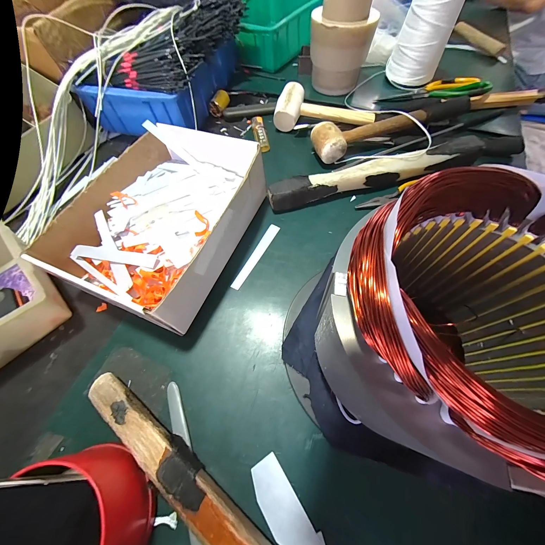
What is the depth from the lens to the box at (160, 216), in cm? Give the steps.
Edge pixels: (203, 131), (104, 301)
Physical span across the line of sight ≈ 25.2 cm
Apparent span = √((203 − 104)² + (301 − 131)²) = 197 px
Focal length ≈ 240 px
Depth = focal length × physical span / apparent span = 240 × 25.2 / 197 = 30.7 cm
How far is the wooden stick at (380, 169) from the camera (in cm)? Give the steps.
Edge pixels: (269, 199), (521, 137)
Physical span across the line of sight ≈ 38.0 cm
Apparent span = √((521 − 269)² + (199 − 137)²) = 260 px
Depth = focal length × physical span / apparent span = 240 × 38.0 / 260 = 35.1 cm
